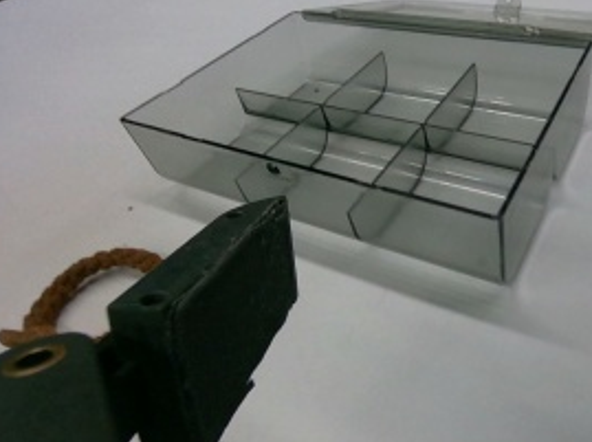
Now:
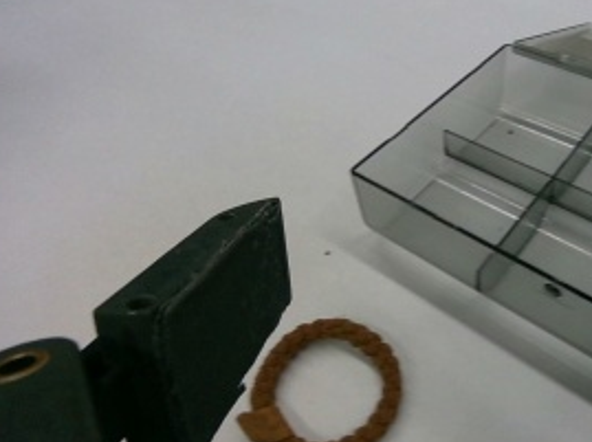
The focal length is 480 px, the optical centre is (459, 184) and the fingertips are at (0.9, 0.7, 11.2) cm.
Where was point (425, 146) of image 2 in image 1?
[220, 105]
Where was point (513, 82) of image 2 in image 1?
[313, 46]
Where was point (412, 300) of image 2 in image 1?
[200, 227]
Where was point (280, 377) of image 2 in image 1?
[64, 307]
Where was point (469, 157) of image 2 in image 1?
[276, 112]
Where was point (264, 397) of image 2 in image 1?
[37, 320]
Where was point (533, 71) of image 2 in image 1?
[331, 35]
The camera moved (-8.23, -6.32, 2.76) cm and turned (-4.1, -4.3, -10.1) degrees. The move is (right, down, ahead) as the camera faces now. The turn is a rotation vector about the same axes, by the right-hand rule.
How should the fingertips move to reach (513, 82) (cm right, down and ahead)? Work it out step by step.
Same point in image 1: (313, 46)
Lens distortion: small
Without the rotation = (313, 46) rotated by (4.1, 4.3, 10.1) degrees = (378, -10)
Parallax in x = 378 − 513 = -135 px
Pixels from centre = 378 − 459 = -81 px
Depth = (focal length × move right − pixels from centre × move ahead) / parallax = (480 × (-8.23) − (-81) × 2.76) / (-135) = (-3950.4 − (-223.56)) / (-135) = -3726.84 / (-135) = 27.6 cm
Right of the camera = (x − centre x) × depth / focal length = (513 − 459) × 27.6 / 480 = 3.1 cm
Down from the camera = (y − centre y) × depth / focal length = (82 − 184) × 27.6 / 480 = -5.9 cm
From the fingertips = (right, down, depth) − fingertips = (3.1, -5.9, 27.6) − (0.9, 0.7, 11.2) = (2.2, -6.6, 16.4) cm
If I closed now, would that point be between the fingertips? no
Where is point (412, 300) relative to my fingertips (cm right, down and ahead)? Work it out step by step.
Same point in image 1: (200, 227)
Lens distortion: small
Without the rotation = (200, 227) rotated by (4.1, 4.3, 10.1) degrees = (244, 151)
Parallax in x = 244 − 412 = -168 px
Pixels from centre = 244 − 459 = -215 px
Depth = (focal length × move right − pixels from centre × move ahead) / parallax = (480 × (-8.23) − (-215) × 2.76) / (-168) = (-3950.4 − (-593.4)) / (-168) = -3357 / (-168) = 20.0 cm
Right of the camera = (x − centre x) × depth / focal length = (412 − 459) × 20.0 / 480 = -2.0 cm
Down from the camera = (y − centre y) × depth / focal length = (300 − 184) × 20.0 / 480 = 4.8 cm
From the fingertips = (right, down, depth) − fingertips = (-2.0, 4.8, 20.0) − (0.9, 0.7, 11.2) = (-2.9, 4.1, 8.8) cm
If I closed now, would that point be between the fingertips? no
